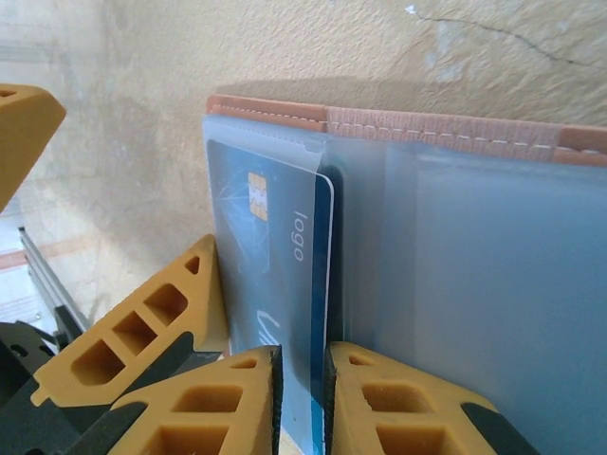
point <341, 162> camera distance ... 3.2 inches.
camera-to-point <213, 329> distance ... 4.5 inches.
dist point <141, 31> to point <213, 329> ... 4.9 inches.
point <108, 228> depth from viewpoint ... 9.5 inches.
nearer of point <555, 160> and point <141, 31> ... Point <555, 160>.
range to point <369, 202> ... 3.1 inches.
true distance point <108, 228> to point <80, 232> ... 3.1 inches.
